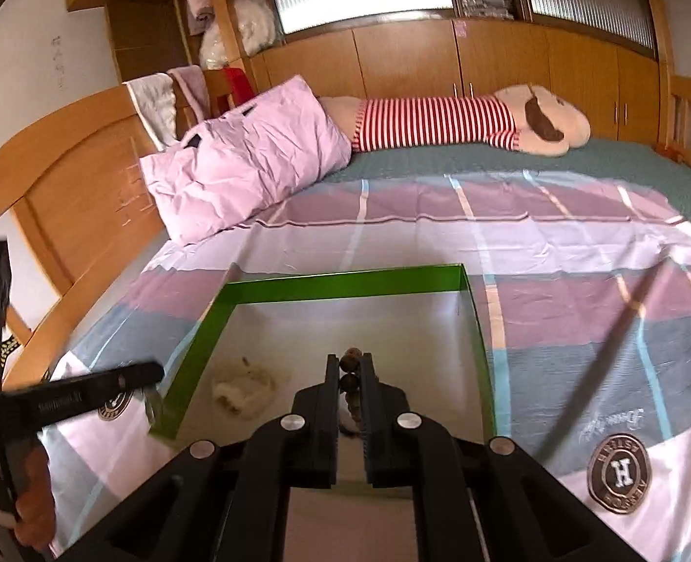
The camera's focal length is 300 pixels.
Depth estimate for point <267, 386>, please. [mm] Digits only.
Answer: 280
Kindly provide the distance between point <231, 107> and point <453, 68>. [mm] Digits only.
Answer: 850
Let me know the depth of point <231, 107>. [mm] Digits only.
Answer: 950
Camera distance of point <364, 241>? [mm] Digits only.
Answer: 489
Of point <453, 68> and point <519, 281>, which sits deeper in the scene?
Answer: point <453, 68>
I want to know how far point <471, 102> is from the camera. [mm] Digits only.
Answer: 791
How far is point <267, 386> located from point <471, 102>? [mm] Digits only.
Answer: 985
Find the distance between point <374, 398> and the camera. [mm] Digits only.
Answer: 87
